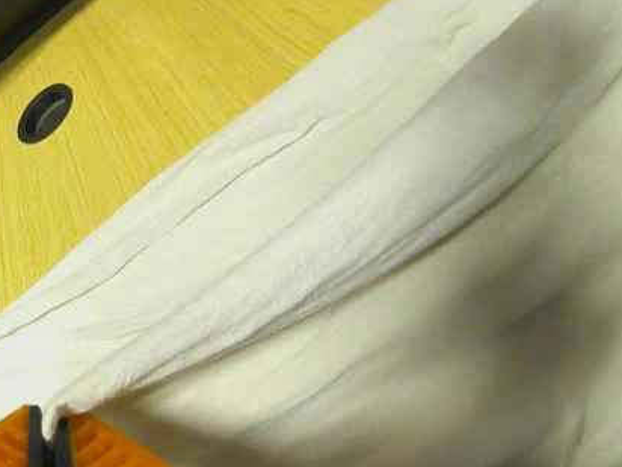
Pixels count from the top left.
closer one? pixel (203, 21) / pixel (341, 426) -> Pixel (341, 426).
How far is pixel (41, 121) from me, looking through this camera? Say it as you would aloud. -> Twenty-eight centimetres.
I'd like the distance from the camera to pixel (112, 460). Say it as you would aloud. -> Ten centimetres.
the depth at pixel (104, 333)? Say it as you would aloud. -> Eighteen centimetres.
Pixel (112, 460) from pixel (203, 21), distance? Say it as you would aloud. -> Twenty-six centimetres.
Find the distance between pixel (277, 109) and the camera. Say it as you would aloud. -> Twenty centimetres.
